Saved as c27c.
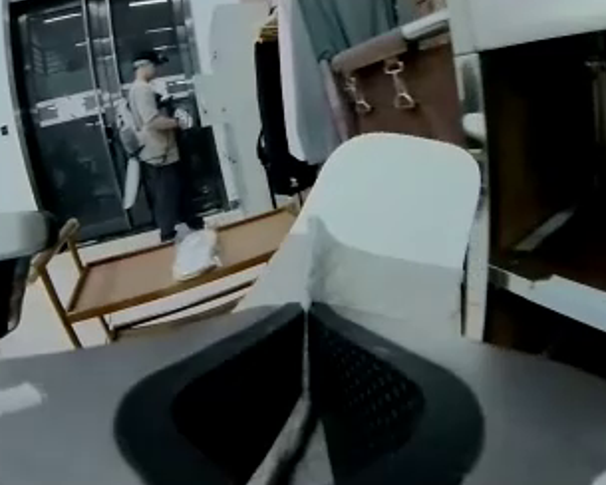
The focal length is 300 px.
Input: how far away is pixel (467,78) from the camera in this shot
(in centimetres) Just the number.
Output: 23
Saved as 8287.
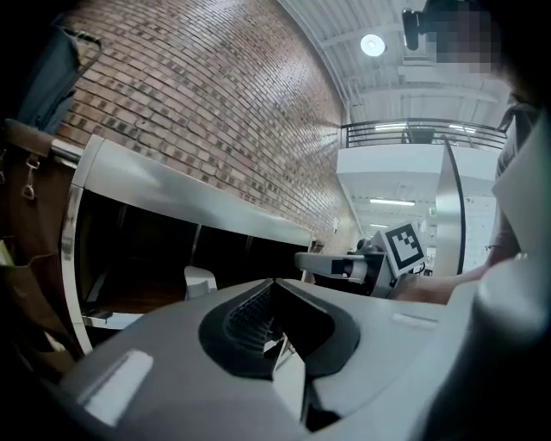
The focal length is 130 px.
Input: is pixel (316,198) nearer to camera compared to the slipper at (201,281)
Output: No
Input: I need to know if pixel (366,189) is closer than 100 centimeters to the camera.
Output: No
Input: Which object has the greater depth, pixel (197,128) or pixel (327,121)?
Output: pixel (327,121)
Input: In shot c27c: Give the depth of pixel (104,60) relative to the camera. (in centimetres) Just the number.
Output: 231
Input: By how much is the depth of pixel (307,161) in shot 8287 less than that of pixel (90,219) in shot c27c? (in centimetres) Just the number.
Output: 128
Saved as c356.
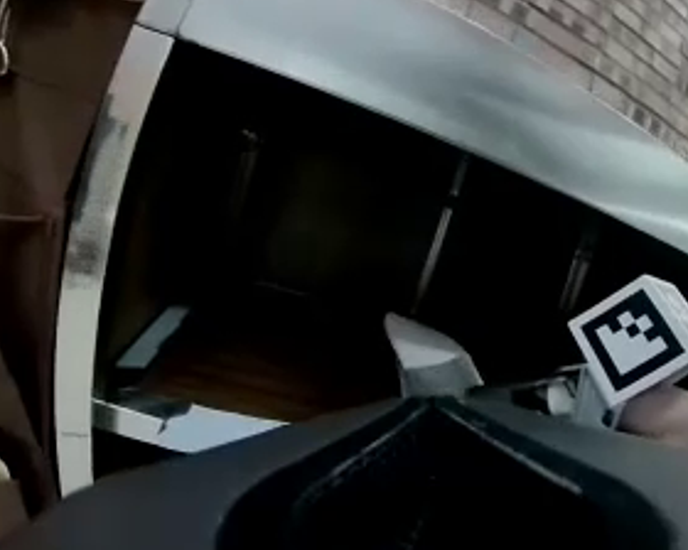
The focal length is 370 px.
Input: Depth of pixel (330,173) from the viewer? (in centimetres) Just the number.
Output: 63
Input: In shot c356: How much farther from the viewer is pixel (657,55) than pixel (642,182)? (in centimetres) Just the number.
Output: 46
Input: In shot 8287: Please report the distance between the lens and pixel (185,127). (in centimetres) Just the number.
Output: 55
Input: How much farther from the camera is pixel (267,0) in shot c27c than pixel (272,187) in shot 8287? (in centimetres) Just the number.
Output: 65
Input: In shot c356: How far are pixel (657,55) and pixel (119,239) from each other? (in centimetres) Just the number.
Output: 124
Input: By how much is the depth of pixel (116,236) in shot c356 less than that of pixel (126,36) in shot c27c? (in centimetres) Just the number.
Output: 209
